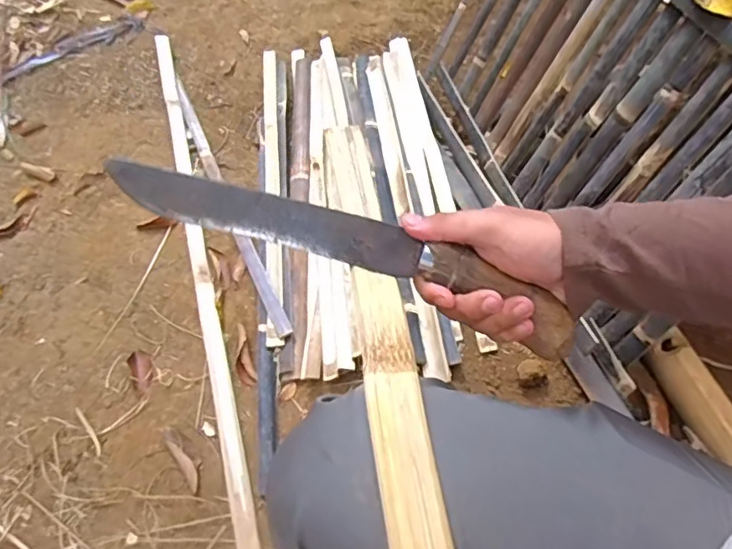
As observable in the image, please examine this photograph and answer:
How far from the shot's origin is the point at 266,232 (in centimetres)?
40.4

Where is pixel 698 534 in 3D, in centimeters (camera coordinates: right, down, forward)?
(21.4, 16.7, 35.7)

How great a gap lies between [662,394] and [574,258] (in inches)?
25.71

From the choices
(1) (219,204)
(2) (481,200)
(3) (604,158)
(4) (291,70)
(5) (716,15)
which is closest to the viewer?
(1) (219,204)

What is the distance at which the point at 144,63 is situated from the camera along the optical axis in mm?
1435

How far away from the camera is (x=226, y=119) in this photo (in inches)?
52.82

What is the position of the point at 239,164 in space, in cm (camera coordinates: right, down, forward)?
(-28.6, -24.8, 125.0)

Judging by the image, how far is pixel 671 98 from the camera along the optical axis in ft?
2.650

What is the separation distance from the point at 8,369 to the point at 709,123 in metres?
1.156

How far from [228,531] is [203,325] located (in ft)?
1.146

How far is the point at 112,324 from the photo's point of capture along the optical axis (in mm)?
989

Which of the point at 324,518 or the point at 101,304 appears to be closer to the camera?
the point at 324,518

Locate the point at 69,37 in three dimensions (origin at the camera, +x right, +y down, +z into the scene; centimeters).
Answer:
(-79.6, -63.9, 149.1)

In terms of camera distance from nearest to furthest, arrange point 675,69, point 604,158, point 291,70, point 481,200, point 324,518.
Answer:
1. point 324,518
2. point 675,69
3. point 604,158
4. point 481,200
5. point 291,70

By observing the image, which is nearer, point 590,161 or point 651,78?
point 651,78

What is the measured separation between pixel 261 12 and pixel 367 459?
1.545 m

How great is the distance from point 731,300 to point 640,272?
0.059m

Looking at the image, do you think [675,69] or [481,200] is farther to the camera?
[481,200]

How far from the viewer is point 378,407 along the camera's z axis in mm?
346

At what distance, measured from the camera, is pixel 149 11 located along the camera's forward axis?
1562mm

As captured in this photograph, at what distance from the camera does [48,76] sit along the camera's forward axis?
1.413m

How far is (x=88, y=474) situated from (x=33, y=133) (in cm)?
85.3

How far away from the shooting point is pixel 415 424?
34.2cm
